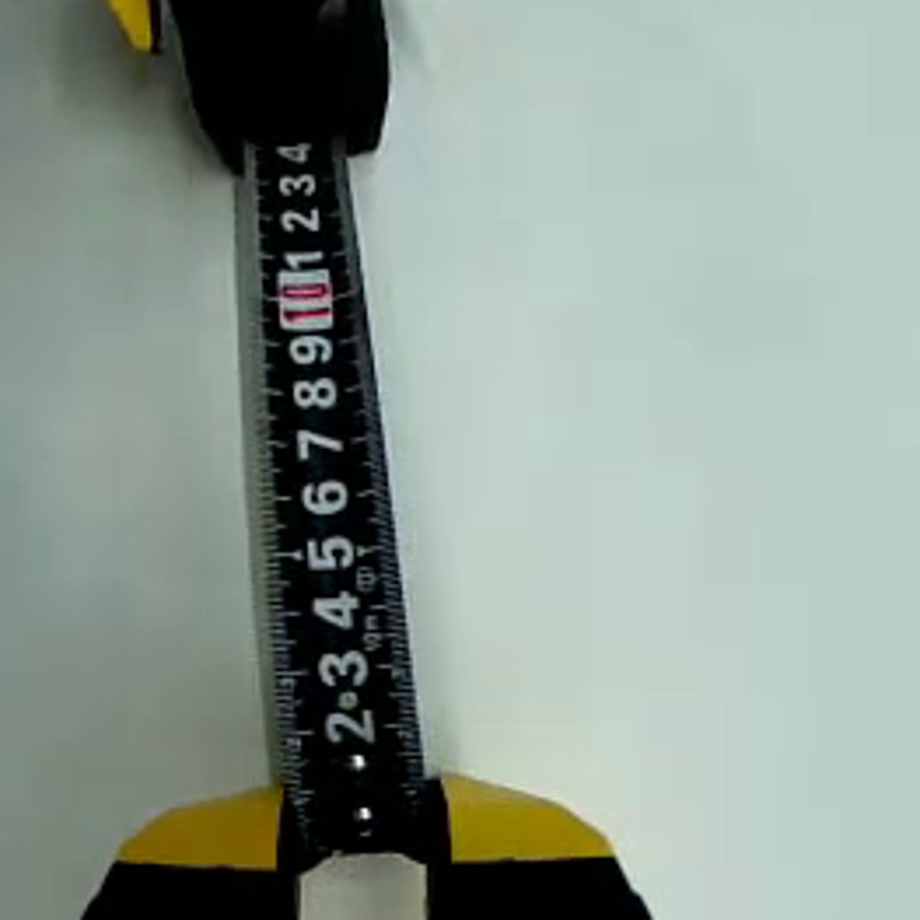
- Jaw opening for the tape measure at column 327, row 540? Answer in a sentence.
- The width across the tape measure at column 327, row 540 works out to 2.4 centimeters.
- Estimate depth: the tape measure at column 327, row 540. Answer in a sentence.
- Judging by eye, the tape measure at column 327, row 540 is 12.8 centimeters from the camera.
